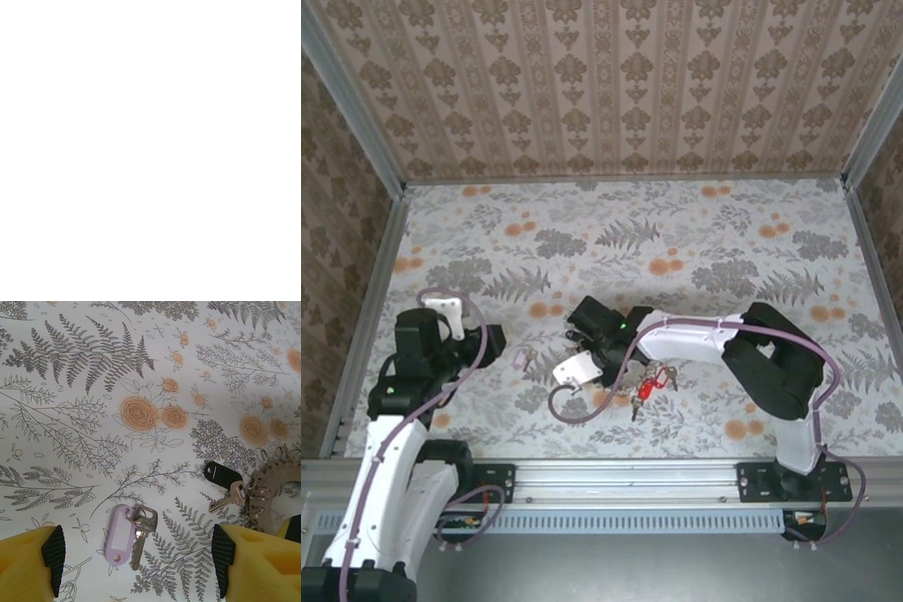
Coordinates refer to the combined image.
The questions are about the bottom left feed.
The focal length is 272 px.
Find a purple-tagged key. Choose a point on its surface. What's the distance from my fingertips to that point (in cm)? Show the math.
Where the fingertips would meet: at (139, 537), depth ≈ 9.4 cm
Purple-tagged key: at (119, 535), depth ≈ 22.9 cm
Ahead = object depth - fingertip depth = 22.9 - 9.4 = 13.5 cm
Right of the fingertips ≈ -1.4 cm
Down from the fingertips ≈ 4.8 cm
Straight-line distance = √(ahead² + right² + down²) = √(13.5² + (-1.4)² + 4.8²) = 14.4 cm
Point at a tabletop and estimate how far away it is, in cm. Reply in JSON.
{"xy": [83, 313], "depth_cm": 30.8}
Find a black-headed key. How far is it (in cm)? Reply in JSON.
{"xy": [223, 474], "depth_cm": 28.4}
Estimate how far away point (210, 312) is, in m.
0.384
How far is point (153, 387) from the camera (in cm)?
30.1
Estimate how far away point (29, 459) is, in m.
0.229
